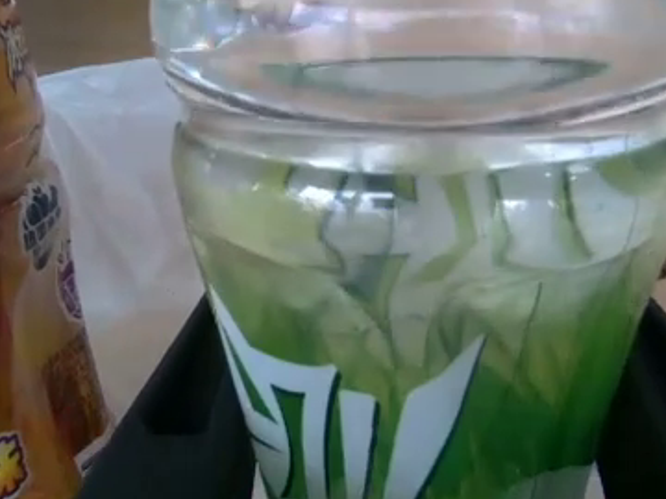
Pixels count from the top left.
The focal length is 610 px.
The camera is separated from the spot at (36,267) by 127 millimeters.
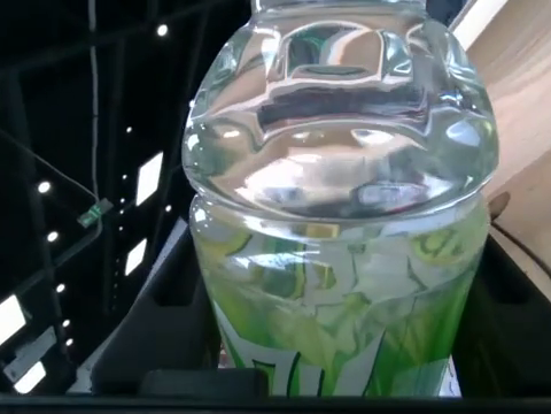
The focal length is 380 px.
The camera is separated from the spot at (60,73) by 2633 millimeters.
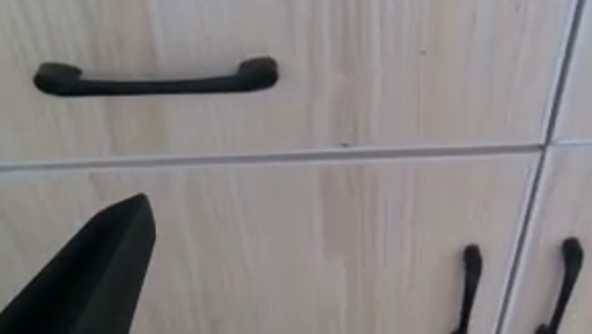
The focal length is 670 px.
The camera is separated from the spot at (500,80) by 400 millimeters.
